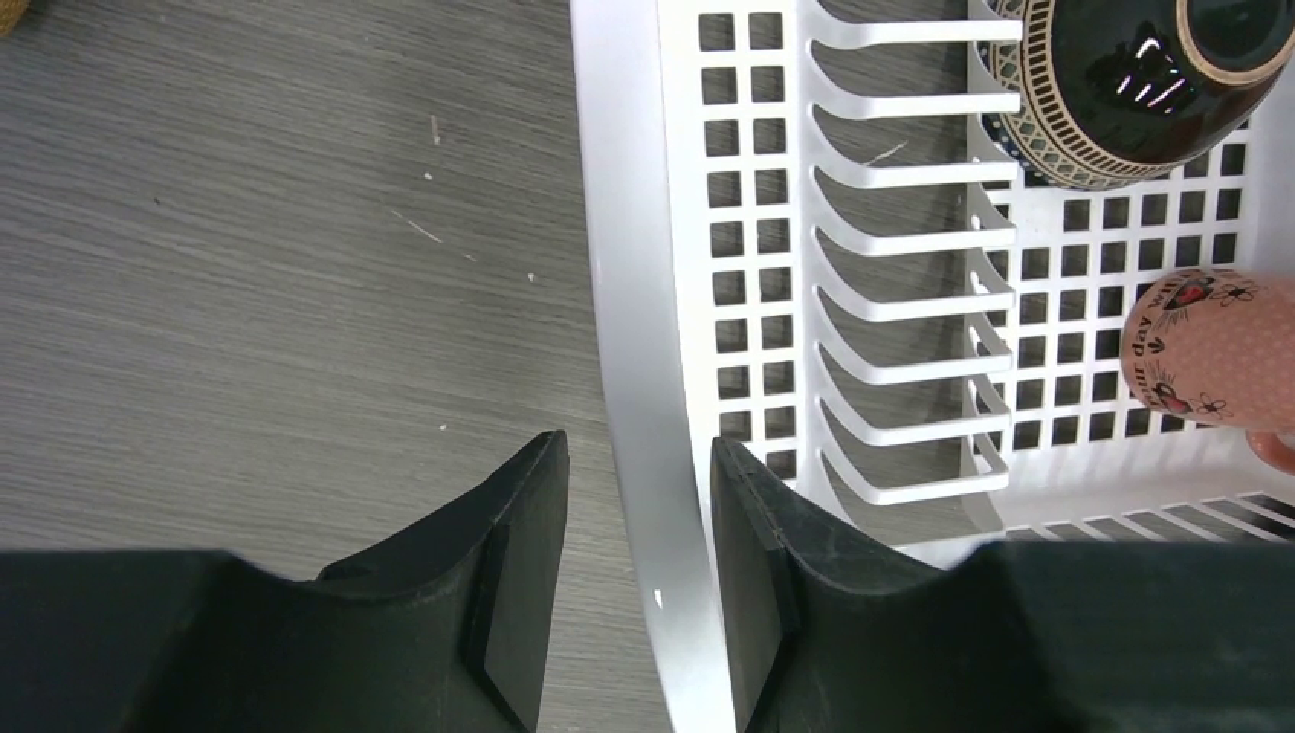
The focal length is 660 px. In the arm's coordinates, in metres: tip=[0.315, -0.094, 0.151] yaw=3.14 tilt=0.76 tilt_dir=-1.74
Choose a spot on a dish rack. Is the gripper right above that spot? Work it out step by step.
Dish rack: at (716, 278)
Going straight down, the gripper lands at: (633, 449)
Error right in the image ≈ 0.053 m
Error up in the image ≈ 0.039 m
Image right, in the arm's axes = (cos(yaw), sin(yaw)) = (cos(3.14), sin(3.14)) = (-1.000, 0.002)
Image up, in the arm's axes = (-sin(yaw), cos(yaw)) = (-0.002, -1.000)
Move = error right × image right + error up × image up = 0.053 × (-1.000, 0.002) + 0.039 × (-0.002, -1.000) = (-0.053, -0.039) m
New position = tip + move = (0.315, -0.094) + (-0.053, -0.039) = (0.262, -0.133) m
Length of the move = √((-0.053)² + (-0.039)²) = 0.066 m
Lined up (within 0.02 m)? 0.066 ≥ 0.02, so no
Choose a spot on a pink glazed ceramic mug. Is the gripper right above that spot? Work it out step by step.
Pink glazed ceramic mug: at (1207, 350)
Going straight down, the gripper lands at: (633, 449)
Error right in the image ≈ 0.250 m
Error up in the image ≈ 0.010 m
Image right, in the arm's axes = (cos(yaw), sin(yaw)) = (cos(3.14), sin(3.14)) = (-1.000, 0.002)
Image up, in the arm's axes = (-sin(yaw), cos(yaw)) = (-0.002, -1.000)
Move = error right × image right + error up × image up = 0.250 × (-1.000, 0.002) + 0.010 × (-0.002, -1.000) = (-0.250, -0.009) m
New position = tip + move = (0.315, -0.094) + (-0.250, -0.009) = (0.065, -0.103) m
Length of the move = √((-0.250)² + (-0.009)²) = 0.250 m
Lined up (within 0.02 m)? 0.250 ≥ 0.02, so no
